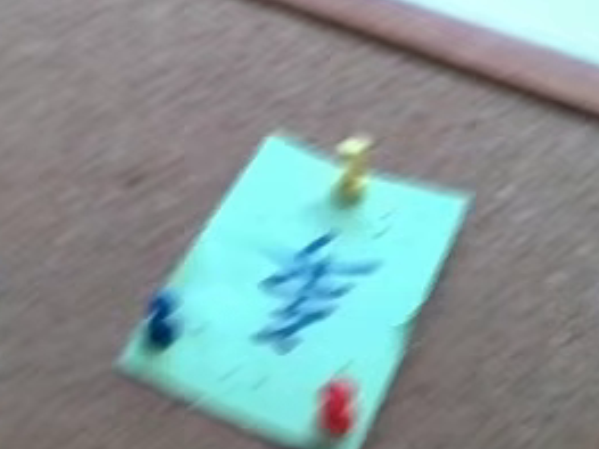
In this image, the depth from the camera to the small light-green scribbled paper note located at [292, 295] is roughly 19.8 centimeters.
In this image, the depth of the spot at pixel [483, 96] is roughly 24.1 centimeters.
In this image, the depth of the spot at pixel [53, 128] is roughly 22.5 centimeters.
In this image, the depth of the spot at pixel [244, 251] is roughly 20.3 centimeters.
